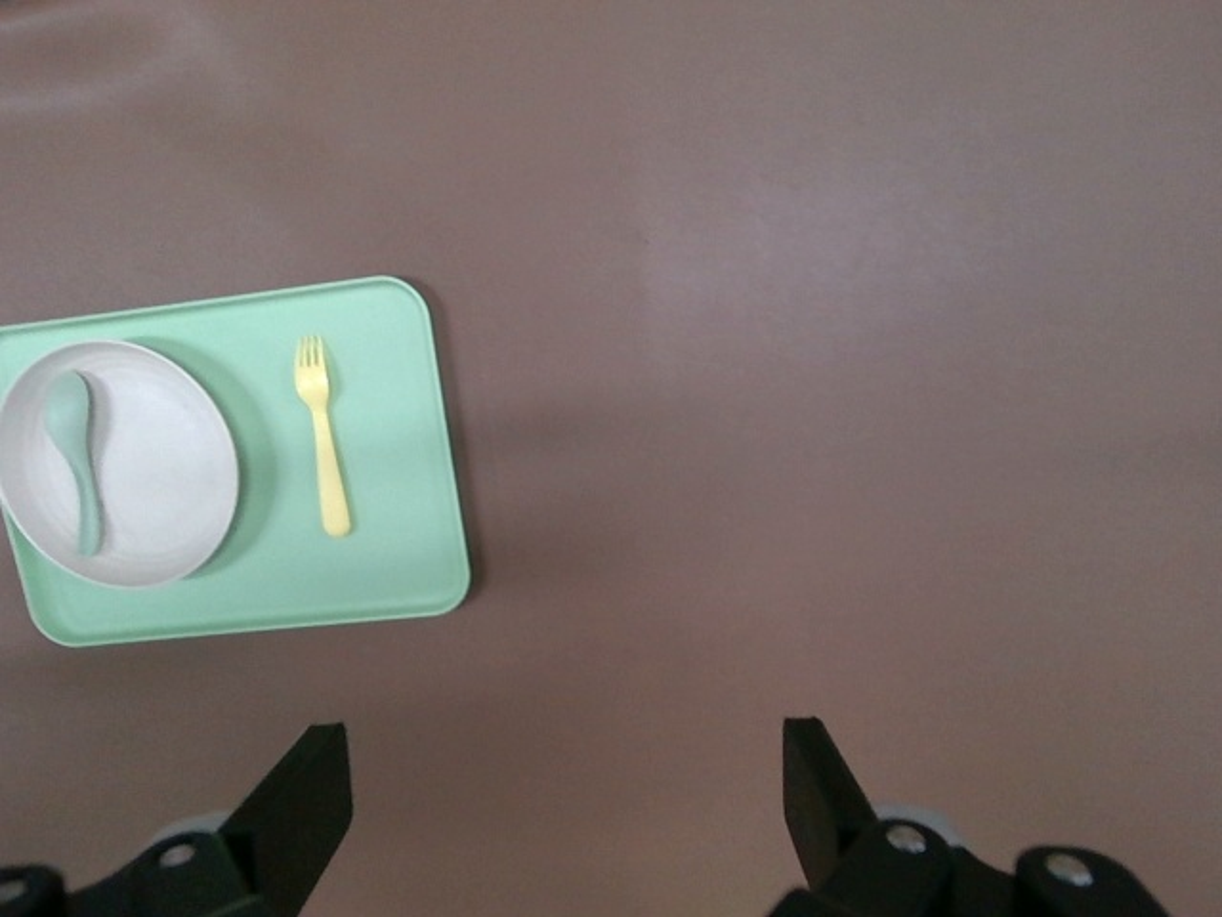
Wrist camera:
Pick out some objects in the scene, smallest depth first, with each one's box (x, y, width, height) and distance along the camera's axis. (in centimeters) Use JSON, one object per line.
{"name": "green spoon", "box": [44, 371, 57, 185], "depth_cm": 56.3}
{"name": "yellow fork", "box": [294, 336, 57, 201], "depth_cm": 56.5}
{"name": "white plate", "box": [0, 340, 239, 248], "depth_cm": 58.4}
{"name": "mint green tray", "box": [0, 277, 470, 369], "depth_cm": 58.8}

